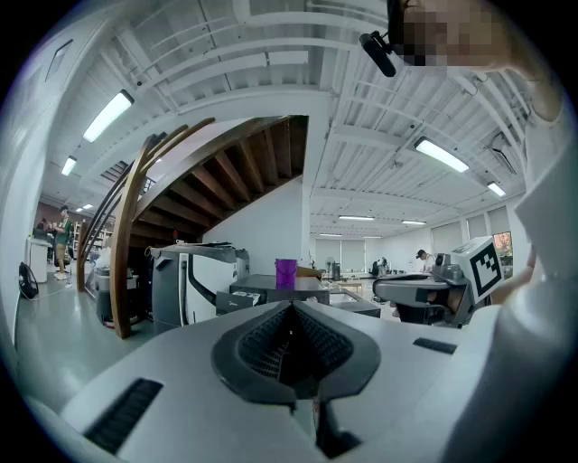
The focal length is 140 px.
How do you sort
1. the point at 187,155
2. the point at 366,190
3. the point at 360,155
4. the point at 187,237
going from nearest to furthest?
the point at 187,155 < the point at 360,155 < the point at 187,237 < the point at 366,190

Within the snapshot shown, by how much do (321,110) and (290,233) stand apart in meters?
1.72

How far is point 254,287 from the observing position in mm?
764

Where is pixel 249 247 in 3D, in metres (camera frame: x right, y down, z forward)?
(-0.606, 0.241, 2.163)

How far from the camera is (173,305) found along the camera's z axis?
0.77 m

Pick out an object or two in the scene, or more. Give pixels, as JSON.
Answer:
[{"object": "wooden staircase", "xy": [144, 208]}]

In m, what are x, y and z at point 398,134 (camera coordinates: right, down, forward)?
(1.484, -1.308, 1.274)

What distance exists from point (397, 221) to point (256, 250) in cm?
477.4

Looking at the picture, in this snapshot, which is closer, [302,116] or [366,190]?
[302,116]

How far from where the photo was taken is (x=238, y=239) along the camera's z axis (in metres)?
2.19

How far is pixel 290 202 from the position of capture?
2.33 m

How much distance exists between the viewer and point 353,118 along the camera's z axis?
1.25 meters

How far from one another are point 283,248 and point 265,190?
1.04 meters

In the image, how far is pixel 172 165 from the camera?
1095 mm

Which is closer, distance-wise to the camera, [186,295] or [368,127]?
[186,295]

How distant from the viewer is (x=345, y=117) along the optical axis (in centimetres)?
126.3

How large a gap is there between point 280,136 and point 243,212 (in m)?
1.34

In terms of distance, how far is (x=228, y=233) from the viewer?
7.223 feet
